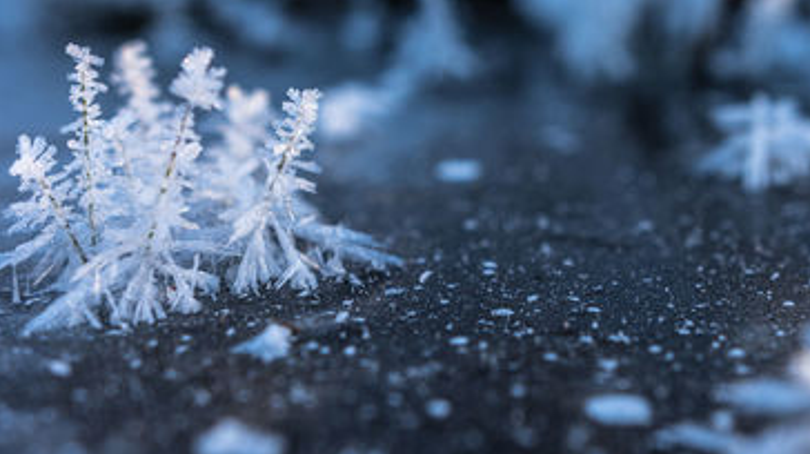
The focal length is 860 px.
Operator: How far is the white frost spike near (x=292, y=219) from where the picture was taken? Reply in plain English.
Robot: I'd say 0.142 meters.
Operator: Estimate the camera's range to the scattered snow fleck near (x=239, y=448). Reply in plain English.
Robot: The depth is 0.102 meters.
